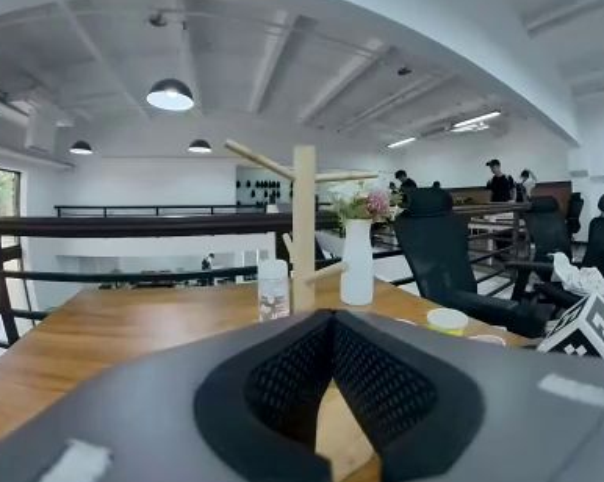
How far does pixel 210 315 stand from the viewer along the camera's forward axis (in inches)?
23.20

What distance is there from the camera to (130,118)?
5017mm

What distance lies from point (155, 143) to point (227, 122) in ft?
6.607

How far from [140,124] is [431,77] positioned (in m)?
7.041

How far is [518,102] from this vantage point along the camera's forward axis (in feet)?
5.271

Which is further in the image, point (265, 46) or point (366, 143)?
point (366, 143)

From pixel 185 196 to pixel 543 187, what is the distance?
29.747 ft

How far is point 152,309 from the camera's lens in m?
0.595

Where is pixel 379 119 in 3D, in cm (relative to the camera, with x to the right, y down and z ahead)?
(212.1, -333.4, 569.7)

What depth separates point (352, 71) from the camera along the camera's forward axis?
3.540 metres

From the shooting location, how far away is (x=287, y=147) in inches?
260.13

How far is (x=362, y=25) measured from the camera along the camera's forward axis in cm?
101.4

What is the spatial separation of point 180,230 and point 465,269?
1.334m

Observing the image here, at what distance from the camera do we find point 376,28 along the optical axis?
102.4cm

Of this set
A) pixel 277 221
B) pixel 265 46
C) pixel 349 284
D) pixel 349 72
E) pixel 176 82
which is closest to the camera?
pixel 349 284

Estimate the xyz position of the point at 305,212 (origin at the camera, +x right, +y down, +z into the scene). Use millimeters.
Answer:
(3, -26, 211)

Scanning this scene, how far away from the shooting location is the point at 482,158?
4789 mm

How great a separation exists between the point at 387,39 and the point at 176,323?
5.937 feet

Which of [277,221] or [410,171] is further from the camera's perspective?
[410,171]

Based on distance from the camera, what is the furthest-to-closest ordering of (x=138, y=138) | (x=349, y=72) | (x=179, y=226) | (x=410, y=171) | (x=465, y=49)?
(x=410, y=171)
(x=138, y=138)
(x=349, y=72)
(x=465, y=49)
(x=179, y=226)

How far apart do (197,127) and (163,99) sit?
4.199m

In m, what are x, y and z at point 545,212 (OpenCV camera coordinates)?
(2.296, -0.170, 1.556)

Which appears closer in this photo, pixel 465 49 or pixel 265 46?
pixel 465 49
